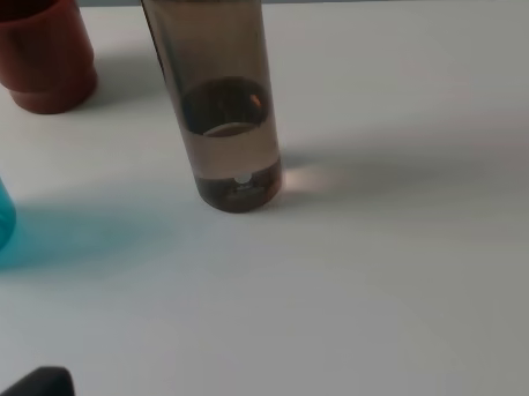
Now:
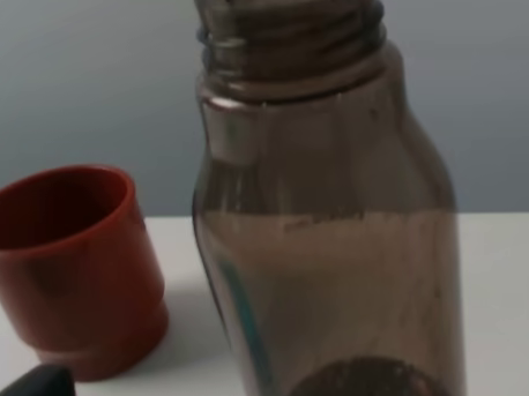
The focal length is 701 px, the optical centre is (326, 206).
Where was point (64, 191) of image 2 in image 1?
out of view
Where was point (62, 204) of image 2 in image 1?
out of view
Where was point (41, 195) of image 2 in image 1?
out of view
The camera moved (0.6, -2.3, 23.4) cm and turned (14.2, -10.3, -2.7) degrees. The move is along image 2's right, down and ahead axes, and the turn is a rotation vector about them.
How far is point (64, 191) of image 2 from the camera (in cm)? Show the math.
Match in image 1: out of view, so can't triangulate
Depth ≈ 35.2 cm
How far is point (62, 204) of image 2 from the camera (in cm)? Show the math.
Match in image 1: out of view, so can't triangulate
Depth ≈ 35.2 cm
